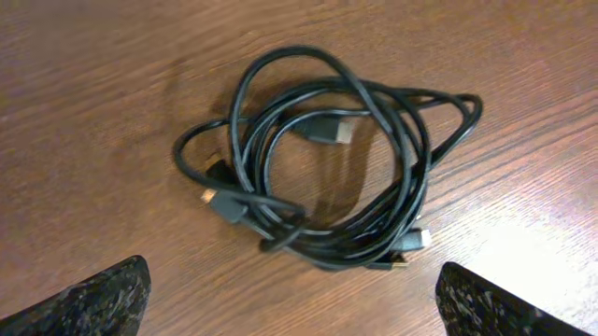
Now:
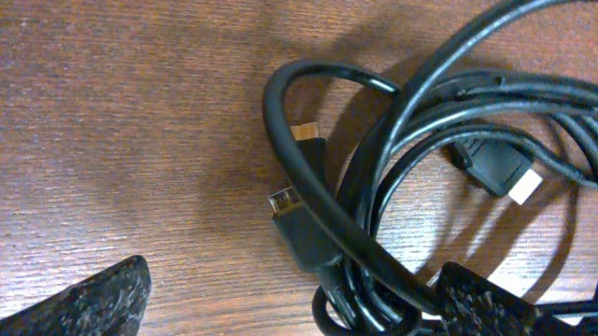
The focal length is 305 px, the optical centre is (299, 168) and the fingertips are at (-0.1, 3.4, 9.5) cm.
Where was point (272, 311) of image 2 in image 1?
[244, 264]
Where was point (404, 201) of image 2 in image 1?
[289, 170]
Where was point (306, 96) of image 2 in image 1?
[208, 143]
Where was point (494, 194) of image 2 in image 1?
[337, 144]
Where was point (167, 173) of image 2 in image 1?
[155, 214]
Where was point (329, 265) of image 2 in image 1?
[243, 214]
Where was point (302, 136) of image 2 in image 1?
[210, 164]
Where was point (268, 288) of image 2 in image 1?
[236, 253]
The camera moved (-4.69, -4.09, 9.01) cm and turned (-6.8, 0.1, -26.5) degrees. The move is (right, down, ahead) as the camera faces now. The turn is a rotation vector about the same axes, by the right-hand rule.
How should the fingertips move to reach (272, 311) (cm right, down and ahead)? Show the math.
In image 1: (244, 264)
Lens distortion: small
With the camera's turn undone = (244, 264) rotated by (6.8, -0.1, 26.5) degrees = (217, 193)
Parallax in y = 193 - 311 = -118 px
Pixels from centre = 193 - 168 = 25 px
Depth = (focal length * move down - pixels from centre * move ahead) / parallax = (305 * (-4.09) - 25 * 9.01) / (-118) = (-1247.45 - 225.25) / (-118) = -1472.7 / (-118) = 12.5 cm
Right of the camera = (x - centre x) * depth / focal length = (272 - 299) * 12.5 / 305 = -1.1 cm
Down from the camera = (y - centre y) * depth / focal length = (311 - 168) * 12.5 / 305 = 5.9 cm
Offset = (right, down, depth) - fingertips = (-1.1, 5.9, 12.5) - (-0.1, 3.4, 9.5) = (-1.0, 2.5, 3.0) cm
Would the fingertips close on that exact spot? no
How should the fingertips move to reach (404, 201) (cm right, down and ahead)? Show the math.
In image 1: (289, 170)
Lens distortion: small
With the camera's turn undone = (289, 170) rotated by (6.8, -0.1, 26.5) degrees = (297, 130)
Parallax in x = 297 - 404 = -107 px
Pixels from centre = 297 - 299 = -2 px
Depth = (focal length * move right - pixels from centre * move ahead) / parallax = (305 * (-4.69) - (-2) * 9.01) / (-107) = (-1430.45 - (-18.02)) / (-107) = -1412.43 / (-107) = 13.2 cm
Right of the camera = (x - centre x) * depth / focal length = (404 - 299) * 13.2 / 305 = 4.5 cm
Down from the camera = (y - centre y) * depth / focal length = (201 - 168) * 13.2 / 305 = 1.4 cm
Offset = (right, down, depth) - fingertips = (4.5, 1.4, 13.2) - (-0.1, 3.4, 9.5) = (4.6, -2.0, 3.7) cm
Would the fingertips close on that exact spot? no
